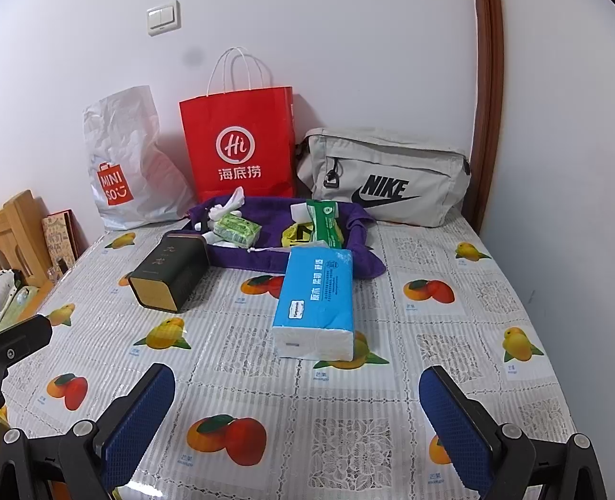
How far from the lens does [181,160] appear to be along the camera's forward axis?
711 millimetres

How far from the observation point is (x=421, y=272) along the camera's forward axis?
459 mm

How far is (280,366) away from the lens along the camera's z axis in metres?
0.316

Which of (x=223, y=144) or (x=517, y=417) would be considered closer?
(x=517, y=417)

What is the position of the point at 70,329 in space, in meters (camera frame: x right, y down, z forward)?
(-0.392, 0.118, 0.354)

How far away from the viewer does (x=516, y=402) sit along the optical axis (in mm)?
246

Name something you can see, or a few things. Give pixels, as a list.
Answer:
- purple cloth (358,263)

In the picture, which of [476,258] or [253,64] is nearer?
[476,258]

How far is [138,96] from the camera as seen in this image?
0.473 metres

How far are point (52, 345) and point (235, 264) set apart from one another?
354 mm

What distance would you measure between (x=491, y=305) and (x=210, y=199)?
60.5 centimetres

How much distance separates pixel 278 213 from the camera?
2.071 feet

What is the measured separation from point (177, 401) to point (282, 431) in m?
0.125

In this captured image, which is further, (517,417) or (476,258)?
(476,258)

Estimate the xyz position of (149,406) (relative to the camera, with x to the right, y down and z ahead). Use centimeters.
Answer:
(-5.4, 5.2, 7.8)

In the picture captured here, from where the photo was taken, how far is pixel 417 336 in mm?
348

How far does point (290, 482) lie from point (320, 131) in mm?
582

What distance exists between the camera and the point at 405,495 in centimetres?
18.3
